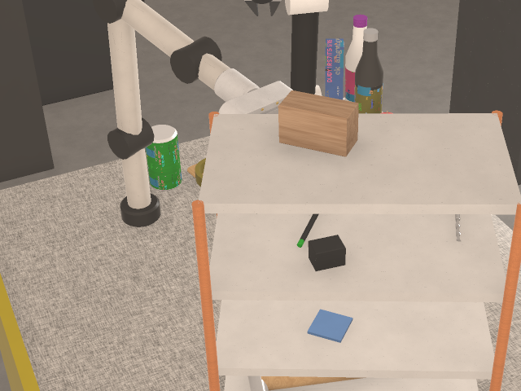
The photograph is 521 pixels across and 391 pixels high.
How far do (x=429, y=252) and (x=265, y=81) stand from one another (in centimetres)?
249.4

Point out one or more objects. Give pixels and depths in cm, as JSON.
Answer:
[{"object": "pen", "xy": [307, 230], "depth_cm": 132.7}]

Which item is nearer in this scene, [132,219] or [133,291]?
[133,291]

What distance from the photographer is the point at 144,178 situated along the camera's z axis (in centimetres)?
180.7

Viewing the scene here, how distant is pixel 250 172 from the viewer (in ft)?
3.972

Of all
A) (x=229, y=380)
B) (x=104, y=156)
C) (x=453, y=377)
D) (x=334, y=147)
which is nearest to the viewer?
(x=334, y=147)

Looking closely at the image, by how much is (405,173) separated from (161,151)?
2.584 ft

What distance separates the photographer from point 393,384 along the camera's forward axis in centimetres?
147.3

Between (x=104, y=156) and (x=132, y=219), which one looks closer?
(x=132, y=219)

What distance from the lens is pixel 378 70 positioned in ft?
6.603

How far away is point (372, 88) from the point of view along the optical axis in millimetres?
2027

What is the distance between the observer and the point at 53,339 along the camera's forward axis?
160.3 cm

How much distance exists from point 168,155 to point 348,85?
46.5 centimetres

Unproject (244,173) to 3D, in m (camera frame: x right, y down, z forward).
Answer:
(-0.020, -0.027, 1.208)

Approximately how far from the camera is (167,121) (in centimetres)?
349.5

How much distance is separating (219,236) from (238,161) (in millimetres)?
147

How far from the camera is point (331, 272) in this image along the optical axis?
126.3 centimetres

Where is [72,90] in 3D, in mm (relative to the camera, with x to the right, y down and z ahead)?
(-713, -401, 3636)
